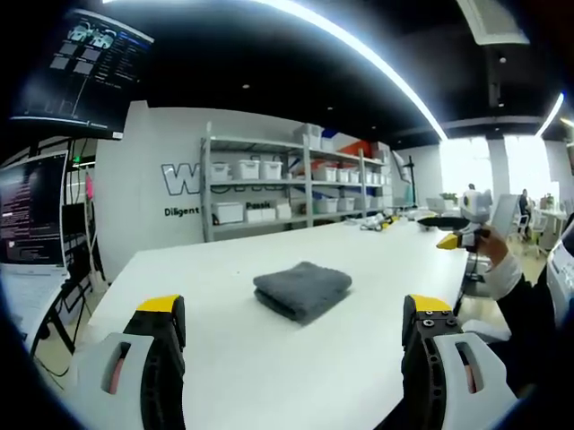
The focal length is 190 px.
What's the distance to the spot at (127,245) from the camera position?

198.3 centimeters

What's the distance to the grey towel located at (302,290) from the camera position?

38.3 centimeters

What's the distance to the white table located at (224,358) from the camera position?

22.3 centimeters

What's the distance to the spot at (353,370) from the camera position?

19.1 centimeters

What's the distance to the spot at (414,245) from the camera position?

78.4 centimeters

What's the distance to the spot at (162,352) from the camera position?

5.1 centimeters

